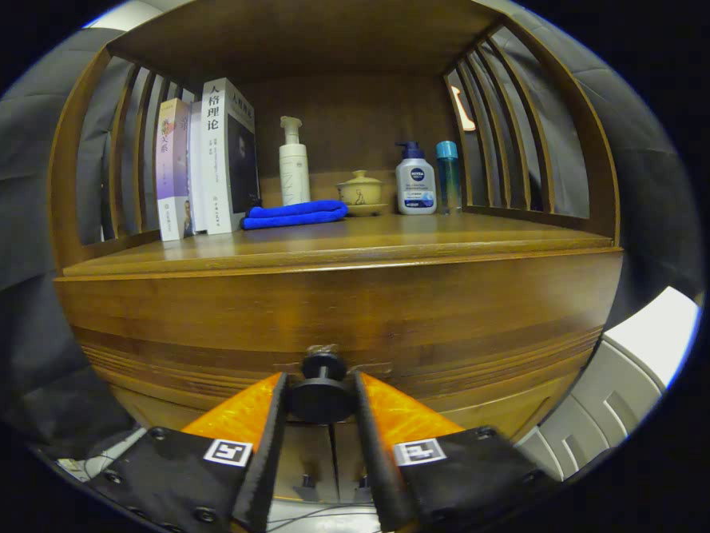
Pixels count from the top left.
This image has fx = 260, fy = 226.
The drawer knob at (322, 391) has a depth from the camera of 11 cm.
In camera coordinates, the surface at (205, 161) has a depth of 27 cm.
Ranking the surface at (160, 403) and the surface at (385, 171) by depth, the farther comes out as the surface at (385, 171).
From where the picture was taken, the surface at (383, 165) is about 46 cm away.
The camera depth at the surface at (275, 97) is 40 cm.
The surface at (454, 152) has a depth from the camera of 37 cm.
